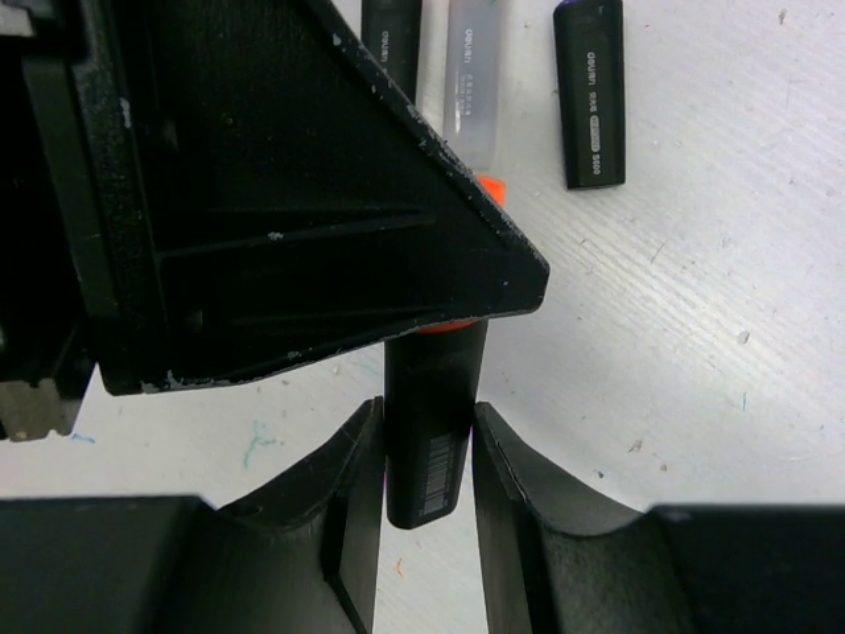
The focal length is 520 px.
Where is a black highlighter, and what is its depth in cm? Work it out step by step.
Pixel: (588, 25)
Opposite edges: (559, 94), (624, 93)
Span in the image = √((624 − 559)² + (94 − 93)²) = 65 px
Real span ≈ 2.6 cm
Distance = focal length × real span ÷ span in the image = 520 × 2.6 ÷ 65 = 20.8 cm
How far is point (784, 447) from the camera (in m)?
0.218
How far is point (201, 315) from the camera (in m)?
0.084
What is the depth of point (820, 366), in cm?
21.3
